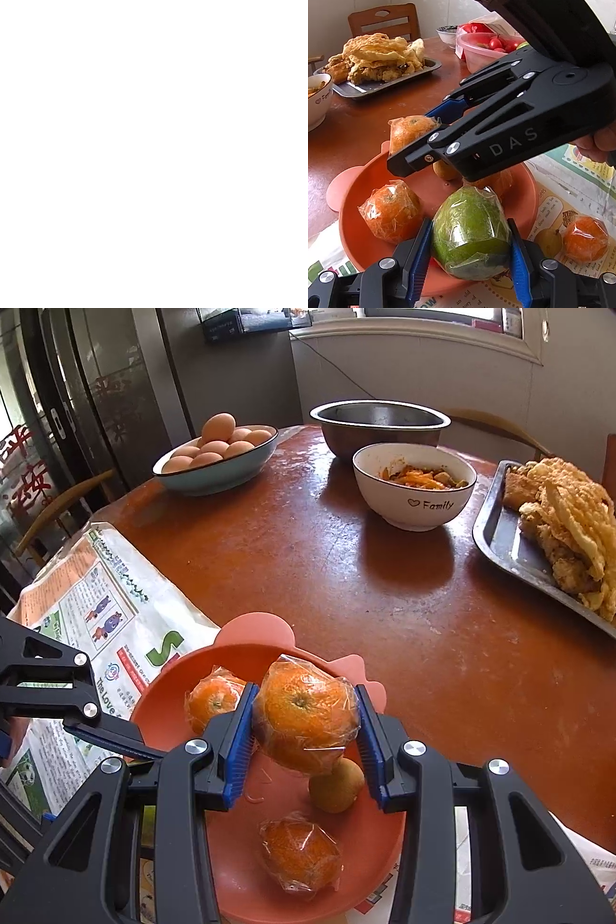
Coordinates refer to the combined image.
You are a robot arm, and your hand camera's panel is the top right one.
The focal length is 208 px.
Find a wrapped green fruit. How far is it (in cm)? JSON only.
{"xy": [471, 230], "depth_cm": 9.0}
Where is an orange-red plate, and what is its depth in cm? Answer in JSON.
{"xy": [360, 230], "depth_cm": 13.2}
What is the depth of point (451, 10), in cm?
81.3
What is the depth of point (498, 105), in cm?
10.1
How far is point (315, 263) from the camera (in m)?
0.119
